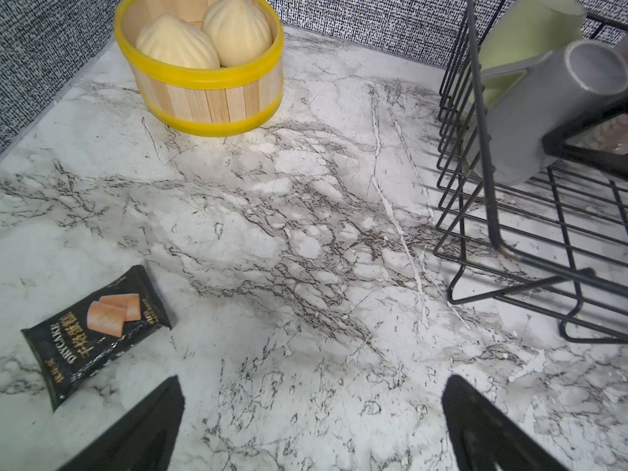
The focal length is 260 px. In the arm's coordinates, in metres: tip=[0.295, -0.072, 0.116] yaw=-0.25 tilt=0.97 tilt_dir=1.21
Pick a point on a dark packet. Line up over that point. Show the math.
Dark packet: pixel (73, 347)
Spot straight below the gripper: (284, 389)
Offset right in the picture ≈ -0.136 m
Offset up in the picture ≈ 0.022 m
Picture right, in the arm's axes = (cos(yaw), sin(yaw)) = (cos(-0.25), sin(-0.25)) = (0.969, -0.247)
Picture up, in the arm's axes = (-sin(yaw), cos(yaw)) = (0.247, 0.969)
Move = offset right * picture right + offset up * picture up = -0.136 * (0.969, -0.247) + 0.022 * (0.247, 0.969) = (-0.126, 0.055) m
Target = tip + move = (0.295, -0.072) + (-0.126, 0.055) = (0.169, -0.017) m
Distance to move = sqrt((-0.126)^2 + 0.055^2) = 0.137 m
Lined up already (within 0.02 m)? 0.137 >= 0.02, so no
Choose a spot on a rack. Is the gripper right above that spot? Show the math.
Rack: pixel (565, 242)
Spot straight below the gripper: (284, 389)
Offset right in the picture ≈ 0.271 m
Offset up in the picture ≈ 0.122 m
Picture right, in the arm's axes = (cos(yaw), sin(yaw)) = (cos(-0.25), sin(-0.25)) = (0.969, -0.247)
Picture up, in the arm's axes = (-sin(yaw), cos(yaw)) = (0.247, 0.969)
Move = offset right * picture right + offset up * picture up = 0.271 * (0.969, -0.247) + 0.122 * (0.247, 0.969) = (0.293, 0.051) m
Target = tip + move = (0.295, -0.072) + (0.293, 0.051) = (0.588, -0.021) m
Distance to move = sqrt(0.293^2 + 0.051^2) = 0.297 m
Lined up (within 0.02 m)? 0.297 >= 0.02, so no
